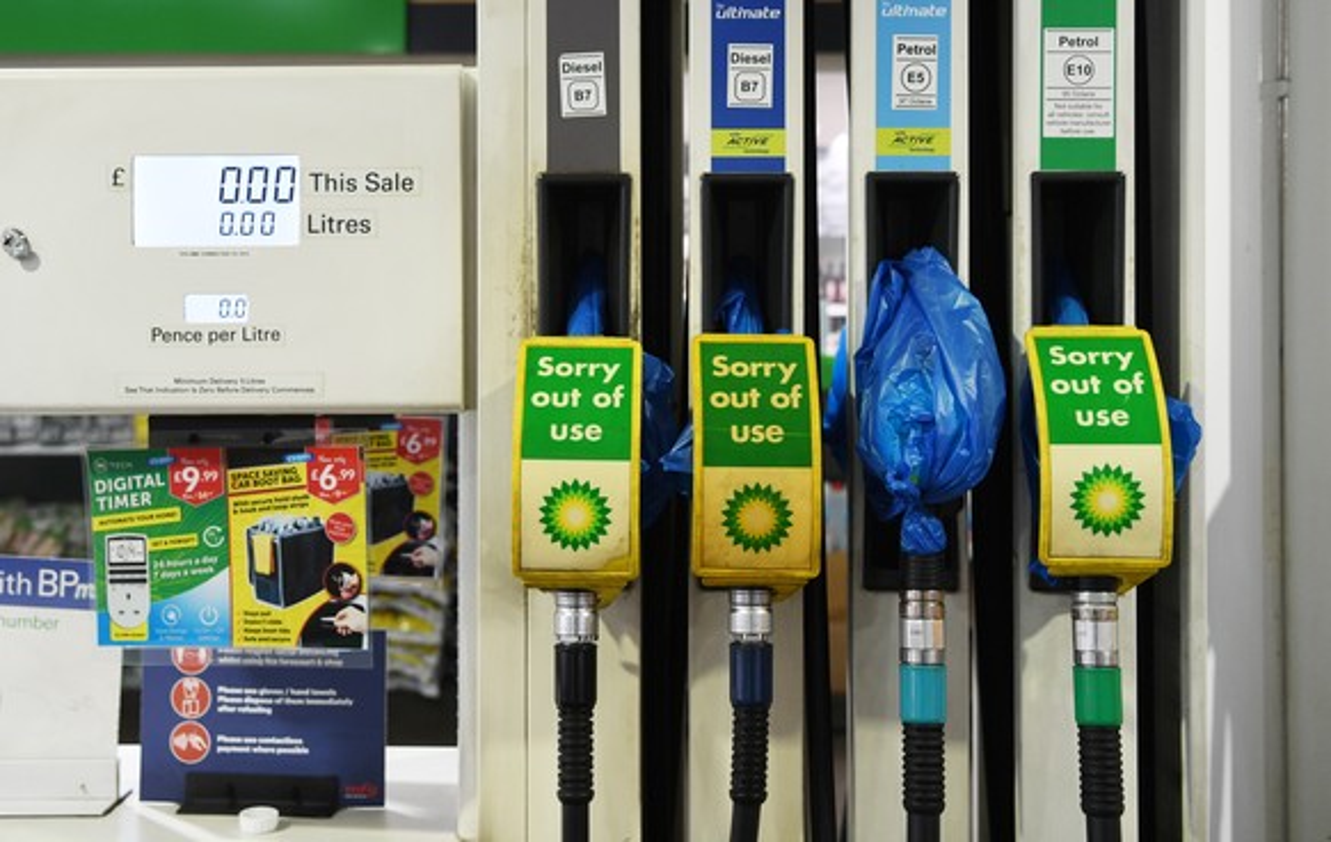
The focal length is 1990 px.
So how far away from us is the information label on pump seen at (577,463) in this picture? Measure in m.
1.43 m
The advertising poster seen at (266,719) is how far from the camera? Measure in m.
1.82 m
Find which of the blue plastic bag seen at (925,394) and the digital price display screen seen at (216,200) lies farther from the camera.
The digital price display screen
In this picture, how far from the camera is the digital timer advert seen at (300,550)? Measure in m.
1.75 m
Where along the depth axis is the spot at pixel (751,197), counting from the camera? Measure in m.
1.54 m
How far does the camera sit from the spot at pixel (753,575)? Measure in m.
1.43 m
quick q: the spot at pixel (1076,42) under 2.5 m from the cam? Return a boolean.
True
